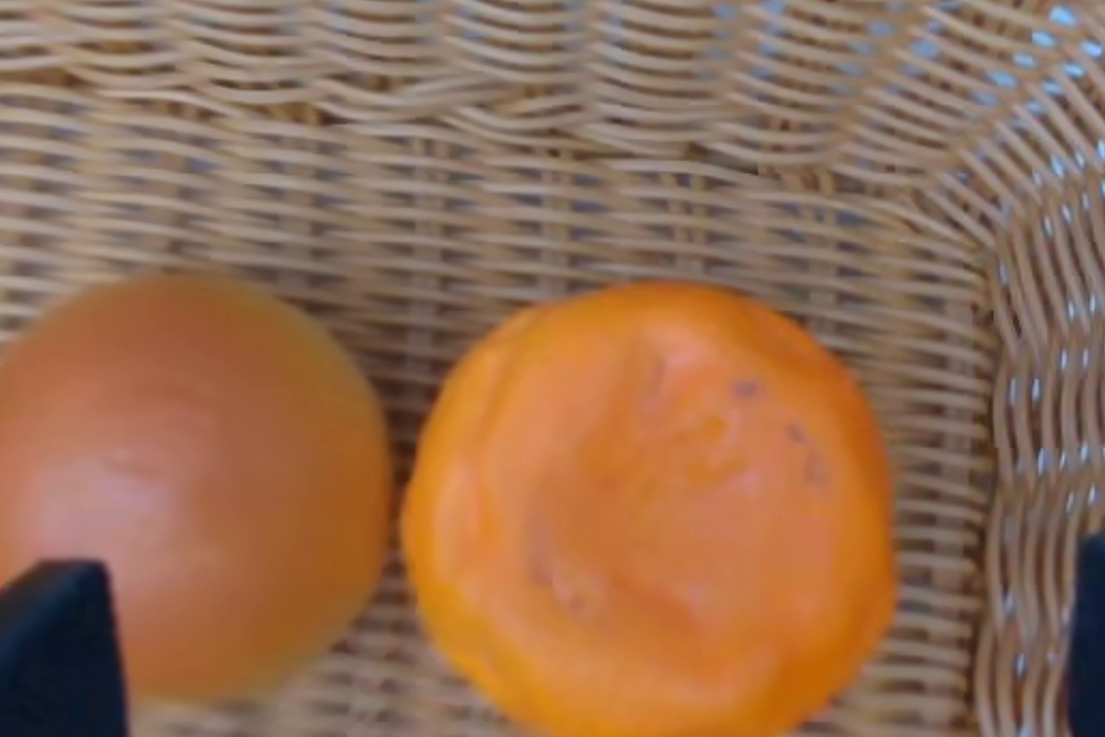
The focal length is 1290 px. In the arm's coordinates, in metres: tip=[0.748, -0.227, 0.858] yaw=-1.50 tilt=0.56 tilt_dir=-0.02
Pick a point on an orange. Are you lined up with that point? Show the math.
Orange: at (649, 513)
Where the gripper would land: (552, 575)
Gap right in the image ≈ 0.015 m
Gap up in the image ≈ 0.009 m
Image right, in the arm's axes = (cos(yaw), sin(yaw)) = (cos(-1.50), sin(-1.50)) = (0.071, -0.997)
Image up, in the arm's axes = (-sin(yaw), cos(yaw)) = (0.997, 0.071)
Move = gap right × image right + gap up × image up = 0.015 × (0.071, -0.997) + 0.009 × (0.997, 0.071) = (0.010, -0.014) m
Goal = tip + move = (0.748, -0.227) + (0.010, -0.014) = (0.758, -0.241) m
Length of the move = √(0.010² + (-0.014)²) = 0.017 m
Lined up (within 0.02 m)? 0.017 < 0.02, so yes
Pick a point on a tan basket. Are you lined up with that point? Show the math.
Tan basket: at (512, 20)
Where the gripper would land: (552, 575)
Gap right in the image ≈ -0.005 m
Gap up in the image ≈ 0.096 m
Image right, in the arm's axes = (cos(yaw), sin(yaw)) = (cos(-1.50), sin(-1.50)) = (0.071, -0.997)
Image up, in the arm's axes = (-sin(yaw), cos(yaw)) = (0.997, 0.071)
Move = gap right × image right + gap up × image up = -0.005 × (0.071, -0.997) + 0.096 × (0.997, 0.071) = (0.095, 0.012) m
Goal = tip + move = (0.748, -0.227) + (0.095, 0.012) = (0.843, -0.215) m
Length of the move = √(0.095² + 0.012²) = 0.096 m
Lined up (within 0.02 m)? 0.096 ≥ 0.02, so no
